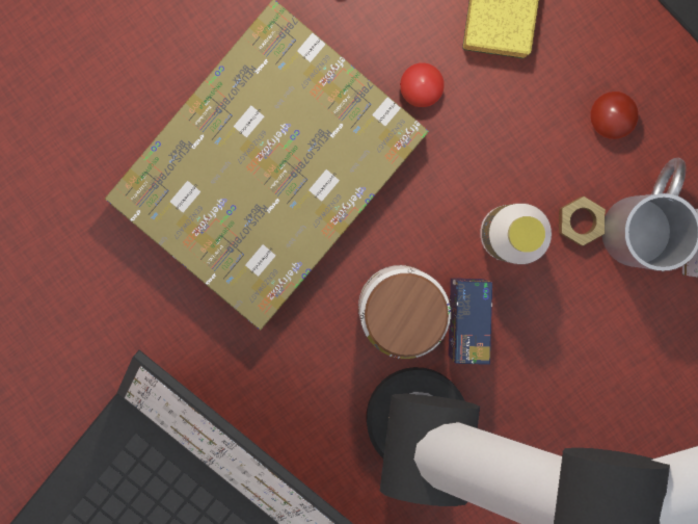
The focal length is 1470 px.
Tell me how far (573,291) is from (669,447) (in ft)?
0.556

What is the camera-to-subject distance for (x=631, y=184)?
4.440 ft

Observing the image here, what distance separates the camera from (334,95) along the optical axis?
1.299 metres

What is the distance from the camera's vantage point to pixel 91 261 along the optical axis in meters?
1.350

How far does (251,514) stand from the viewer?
52.96 inches

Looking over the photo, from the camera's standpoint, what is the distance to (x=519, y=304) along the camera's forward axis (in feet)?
4.446

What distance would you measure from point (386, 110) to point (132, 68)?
240 millimetres

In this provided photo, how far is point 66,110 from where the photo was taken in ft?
4.415

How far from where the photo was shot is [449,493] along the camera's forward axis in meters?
1.108

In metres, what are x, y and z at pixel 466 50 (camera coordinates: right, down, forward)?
(0.108, -0.193, 1.346)

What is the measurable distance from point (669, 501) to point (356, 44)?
570 mm

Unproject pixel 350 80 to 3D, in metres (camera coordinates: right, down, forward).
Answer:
(0.001, -0.160, 1.298)

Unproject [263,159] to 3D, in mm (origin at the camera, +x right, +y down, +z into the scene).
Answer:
(-76, -90, 1299)

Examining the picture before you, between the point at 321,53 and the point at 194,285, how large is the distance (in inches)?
9.54

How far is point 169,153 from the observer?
1298mm

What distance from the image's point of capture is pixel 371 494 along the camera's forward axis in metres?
1.358
